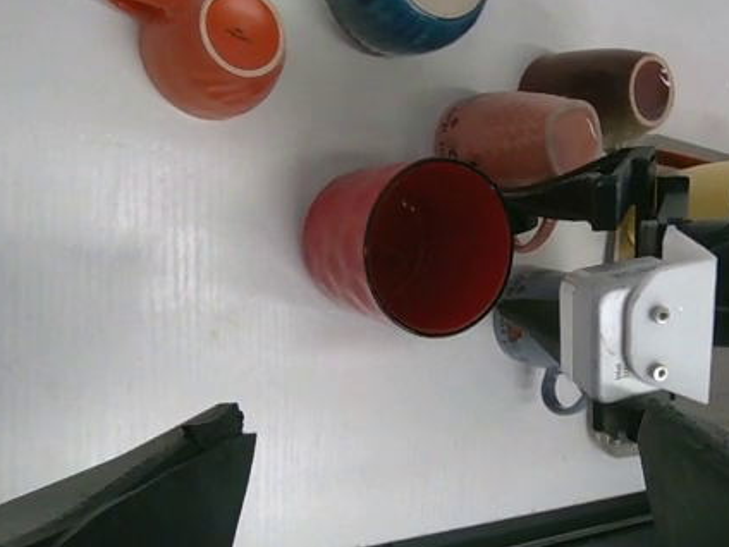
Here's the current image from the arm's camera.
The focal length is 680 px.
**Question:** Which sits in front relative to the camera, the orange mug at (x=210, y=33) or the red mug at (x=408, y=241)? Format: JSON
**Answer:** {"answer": "orange mug"}

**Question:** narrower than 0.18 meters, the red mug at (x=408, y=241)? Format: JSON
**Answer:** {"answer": true}

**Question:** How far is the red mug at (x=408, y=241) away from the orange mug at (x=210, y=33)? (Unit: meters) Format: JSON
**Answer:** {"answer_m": 0.164}

